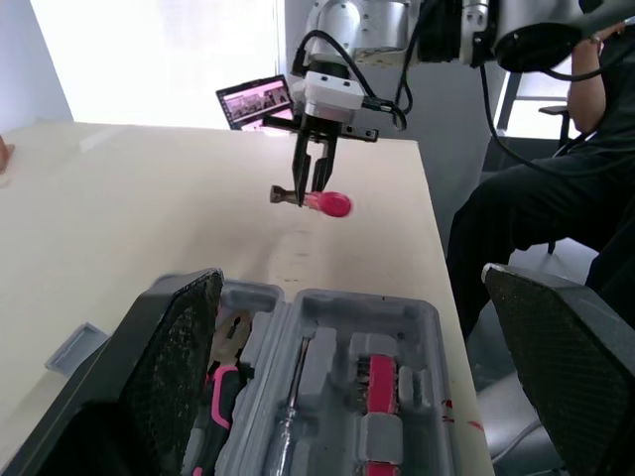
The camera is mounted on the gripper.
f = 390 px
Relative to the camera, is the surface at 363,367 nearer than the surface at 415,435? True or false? false
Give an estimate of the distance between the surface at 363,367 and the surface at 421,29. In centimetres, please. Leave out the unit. 30.1
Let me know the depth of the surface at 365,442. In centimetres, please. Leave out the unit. 22.0
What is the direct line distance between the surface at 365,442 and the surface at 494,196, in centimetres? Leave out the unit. 78.7
